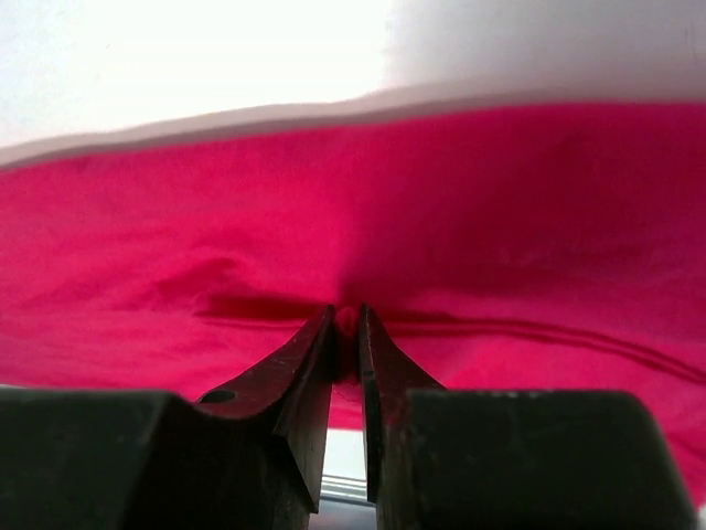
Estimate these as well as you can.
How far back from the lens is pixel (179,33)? 113 millimeters
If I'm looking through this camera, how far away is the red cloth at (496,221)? 131 millimeters
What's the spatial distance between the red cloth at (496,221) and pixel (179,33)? 103 millimeters
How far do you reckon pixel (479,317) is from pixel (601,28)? 103 millimeters
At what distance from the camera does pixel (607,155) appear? 109 millimeters
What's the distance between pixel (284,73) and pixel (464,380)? 151 millimeters
